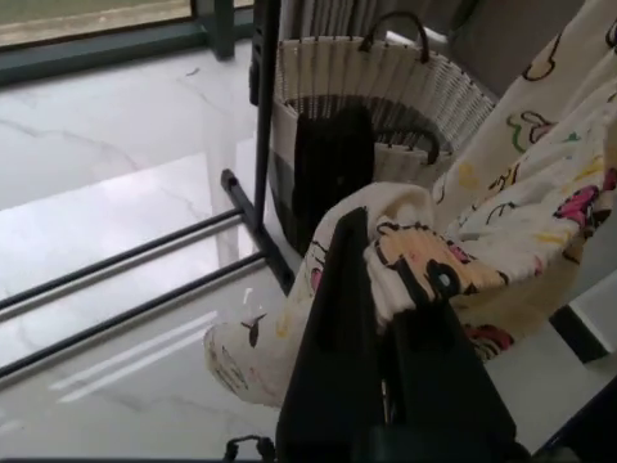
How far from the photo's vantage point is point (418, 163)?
733mm

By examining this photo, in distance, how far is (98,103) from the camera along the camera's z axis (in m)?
1.23

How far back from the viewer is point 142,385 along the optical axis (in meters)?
0.88

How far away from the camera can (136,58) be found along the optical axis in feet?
4.34

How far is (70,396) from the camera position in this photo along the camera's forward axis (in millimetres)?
846

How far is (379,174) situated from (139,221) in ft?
2.09

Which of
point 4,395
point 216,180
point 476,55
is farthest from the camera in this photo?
point 476,55

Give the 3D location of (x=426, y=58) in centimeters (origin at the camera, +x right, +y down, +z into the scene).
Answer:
(25.6, -37.8, 90.1)

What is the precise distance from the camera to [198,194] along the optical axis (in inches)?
44.43

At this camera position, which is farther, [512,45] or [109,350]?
[512,45]

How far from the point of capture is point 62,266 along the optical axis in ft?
3.19

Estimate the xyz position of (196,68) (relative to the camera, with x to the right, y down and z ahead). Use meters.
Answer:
(-0.362, -0.523, 1.365)

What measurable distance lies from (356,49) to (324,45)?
0.07 metres

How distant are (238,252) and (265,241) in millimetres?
74

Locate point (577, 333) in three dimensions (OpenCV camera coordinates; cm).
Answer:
(70.3, 26.8, 104.7)

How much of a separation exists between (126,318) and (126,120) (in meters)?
0.59

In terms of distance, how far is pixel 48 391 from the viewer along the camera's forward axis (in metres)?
0.85

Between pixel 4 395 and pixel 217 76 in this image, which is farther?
pixel 217 76

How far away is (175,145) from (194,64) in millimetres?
345

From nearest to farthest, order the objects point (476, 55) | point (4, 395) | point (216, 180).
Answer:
point (4, 395) → point (216, 180) → point (476, 55)

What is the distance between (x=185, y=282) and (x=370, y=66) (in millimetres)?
657

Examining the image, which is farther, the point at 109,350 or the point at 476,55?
the point at 476,55

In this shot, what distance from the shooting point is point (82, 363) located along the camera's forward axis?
882 mm
